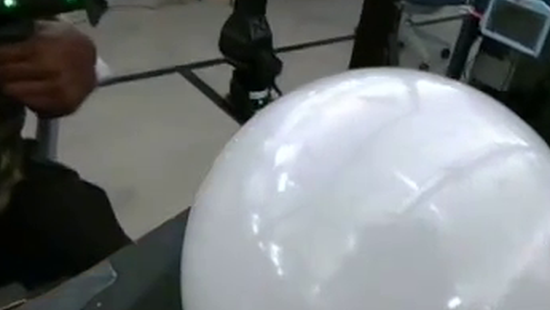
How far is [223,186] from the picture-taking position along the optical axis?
79 millimetres

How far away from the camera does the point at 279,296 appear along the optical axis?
0.069 meters

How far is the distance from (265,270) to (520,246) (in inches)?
1.35

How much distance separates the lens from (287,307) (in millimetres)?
69

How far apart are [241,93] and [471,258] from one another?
77.8 centimetres

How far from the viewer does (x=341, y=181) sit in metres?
0.072

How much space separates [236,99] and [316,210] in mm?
786

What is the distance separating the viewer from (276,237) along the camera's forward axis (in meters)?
0.071

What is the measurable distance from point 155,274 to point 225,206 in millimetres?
13

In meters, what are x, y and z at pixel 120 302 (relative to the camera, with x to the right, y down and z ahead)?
(-0.018, 0.017, 0.064)

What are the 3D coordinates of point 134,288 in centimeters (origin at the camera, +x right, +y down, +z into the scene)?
(-1.8, 1.7, 6.8)

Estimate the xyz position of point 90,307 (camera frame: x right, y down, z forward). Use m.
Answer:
(-0.021, 0.018, 0.063)

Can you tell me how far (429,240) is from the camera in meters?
0.067

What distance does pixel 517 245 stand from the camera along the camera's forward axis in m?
0.067

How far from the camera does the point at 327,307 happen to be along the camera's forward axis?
2.64 inches

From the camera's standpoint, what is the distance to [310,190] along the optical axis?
0.239 feet
